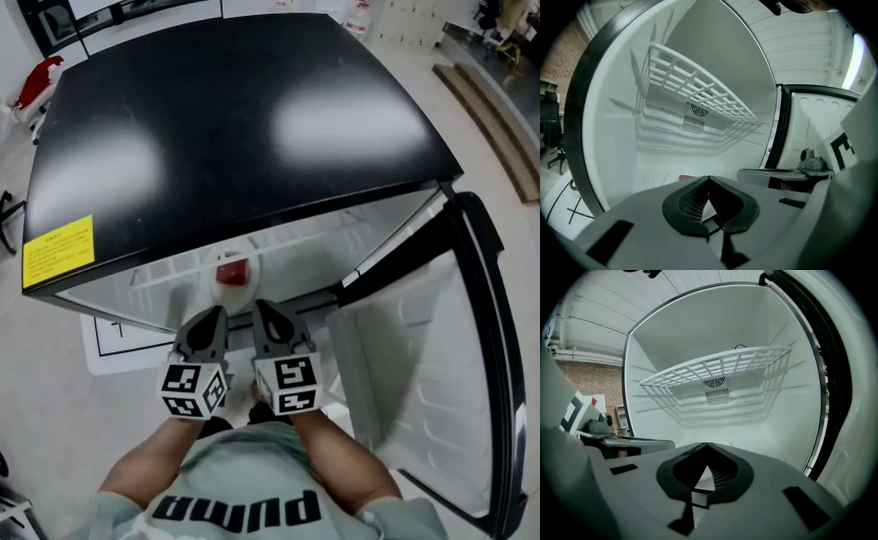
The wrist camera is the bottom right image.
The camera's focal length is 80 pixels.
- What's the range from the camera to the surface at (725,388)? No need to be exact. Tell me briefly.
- The depth of the surface at (725,388) is 0.30 m.
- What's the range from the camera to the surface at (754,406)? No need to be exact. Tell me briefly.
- The depth of the surface at (754,406) is 0.28 m.
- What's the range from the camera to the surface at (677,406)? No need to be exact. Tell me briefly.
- The depth of the surface at (677,406) is 0.33 m.
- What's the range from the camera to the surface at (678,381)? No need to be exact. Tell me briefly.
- The depth of the surface at (678,381) is 0.23 m.
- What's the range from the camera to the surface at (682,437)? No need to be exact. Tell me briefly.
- The depth of the surface at (682,437) is 0.33 m.
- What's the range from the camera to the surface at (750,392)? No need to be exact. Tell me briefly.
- The depth of the surface at (750,392) is 0.28 m.
